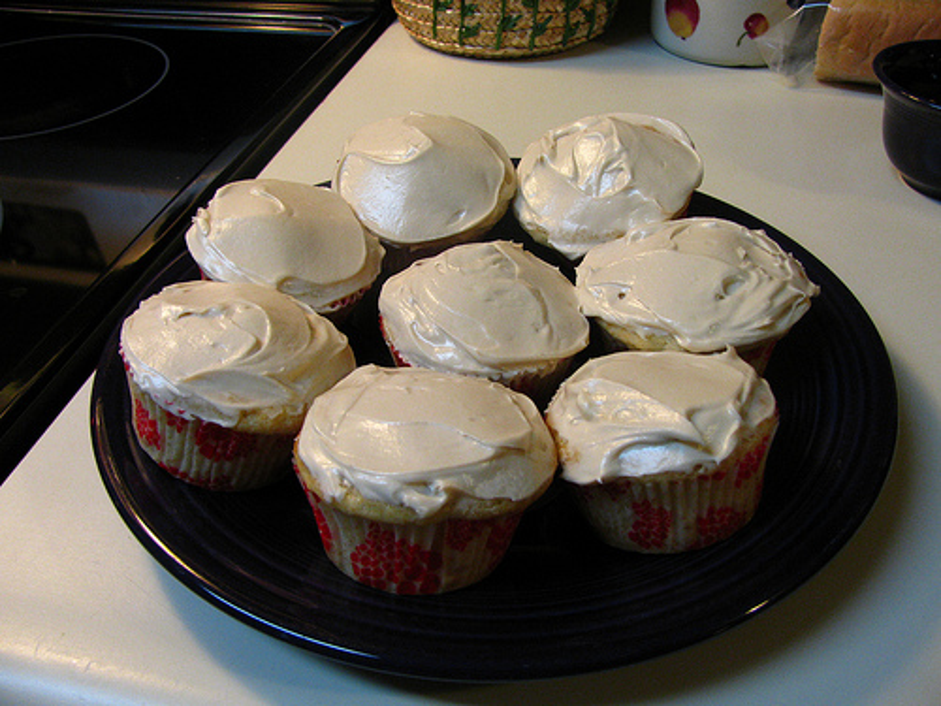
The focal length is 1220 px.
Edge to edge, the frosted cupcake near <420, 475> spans 0.077 m.
